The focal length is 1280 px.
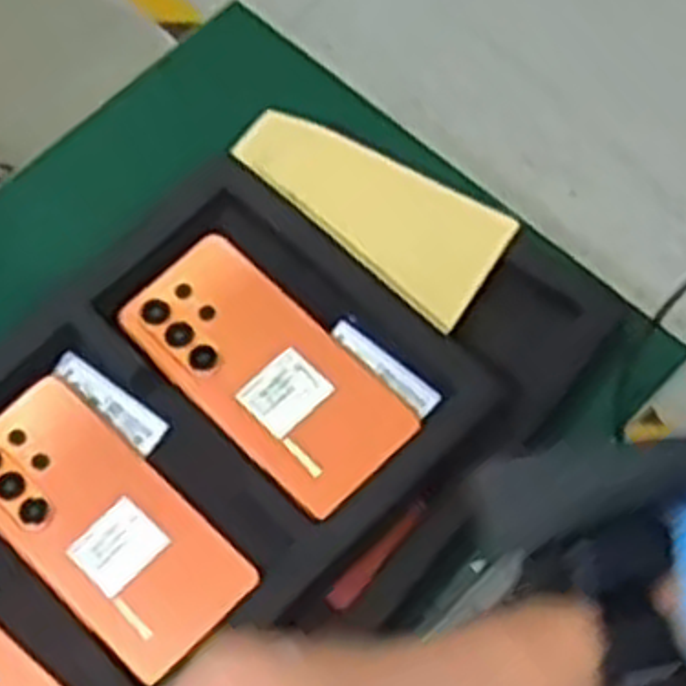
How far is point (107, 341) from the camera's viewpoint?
70.1 cm

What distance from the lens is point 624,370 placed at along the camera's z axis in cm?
74.2

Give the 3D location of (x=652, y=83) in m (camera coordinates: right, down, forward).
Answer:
(0.348, -0.293, 1.427)

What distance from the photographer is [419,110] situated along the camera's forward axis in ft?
4.964

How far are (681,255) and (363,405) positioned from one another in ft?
2.483

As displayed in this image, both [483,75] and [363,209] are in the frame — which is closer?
[363,209]

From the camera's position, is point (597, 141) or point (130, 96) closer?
point (130, 96)

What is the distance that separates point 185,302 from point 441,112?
84.7 cm

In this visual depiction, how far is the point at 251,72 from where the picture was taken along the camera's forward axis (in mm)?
858

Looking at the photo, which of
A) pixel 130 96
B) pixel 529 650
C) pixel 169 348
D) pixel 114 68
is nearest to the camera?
pixel 529 650

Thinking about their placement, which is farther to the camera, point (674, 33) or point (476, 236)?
point (674, 33)

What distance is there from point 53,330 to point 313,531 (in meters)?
0.181

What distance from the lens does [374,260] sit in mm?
749

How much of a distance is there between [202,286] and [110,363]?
0.217 feet

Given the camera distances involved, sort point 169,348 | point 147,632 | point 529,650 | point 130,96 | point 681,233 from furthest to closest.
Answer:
point 681,233 > point 130,96 > point 169,348 > point 147,632 > point 529,650

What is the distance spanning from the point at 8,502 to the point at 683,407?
790mm

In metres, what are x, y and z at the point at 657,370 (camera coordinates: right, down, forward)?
(0.186, 0.016, 0.747)

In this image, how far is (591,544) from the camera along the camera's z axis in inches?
14.38

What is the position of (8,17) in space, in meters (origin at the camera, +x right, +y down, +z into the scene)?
(-0.415, -0.405, 1.609)

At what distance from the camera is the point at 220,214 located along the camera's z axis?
72.9 centimetres

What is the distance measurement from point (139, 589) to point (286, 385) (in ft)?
0.430

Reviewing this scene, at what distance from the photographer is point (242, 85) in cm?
85.7

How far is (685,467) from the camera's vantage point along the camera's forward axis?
366mm
